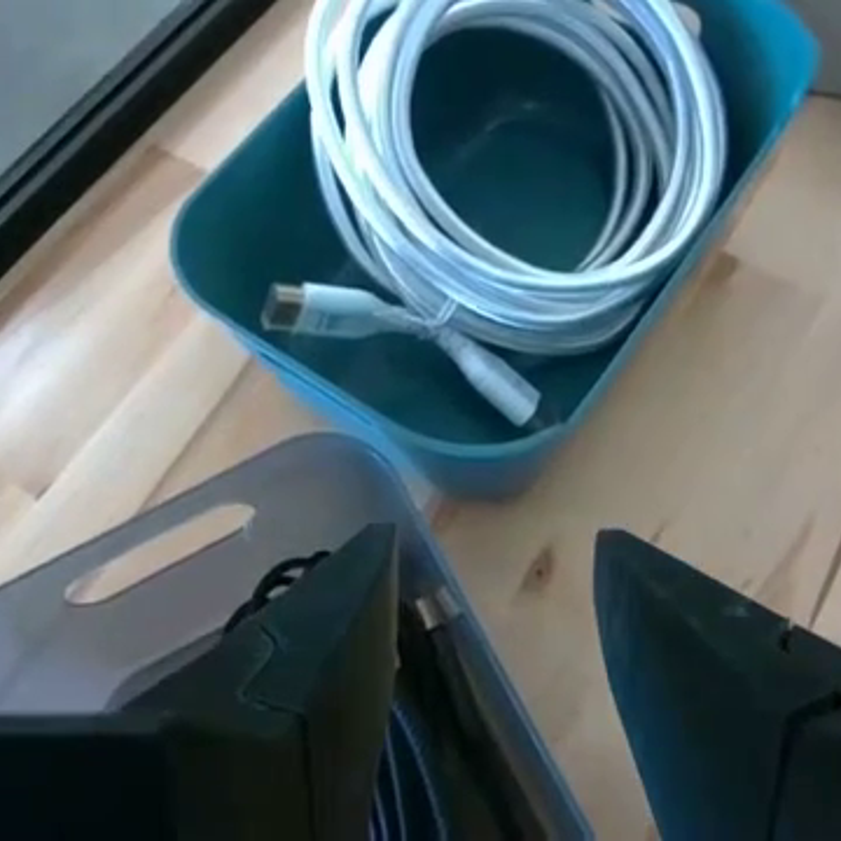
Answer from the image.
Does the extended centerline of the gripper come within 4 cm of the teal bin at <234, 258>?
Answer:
No.
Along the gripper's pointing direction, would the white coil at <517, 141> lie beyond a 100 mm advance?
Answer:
Yes.
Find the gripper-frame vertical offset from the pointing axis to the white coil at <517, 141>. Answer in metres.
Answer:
Up by 0.061 m.
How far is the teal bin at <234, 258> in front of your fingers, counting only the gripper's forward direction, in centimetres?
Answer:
17.2 cm.
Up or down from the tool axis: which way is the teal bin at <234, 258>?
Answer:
Up.
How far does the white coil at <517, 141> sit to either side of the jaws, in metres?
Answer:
Right by 0.030 m.
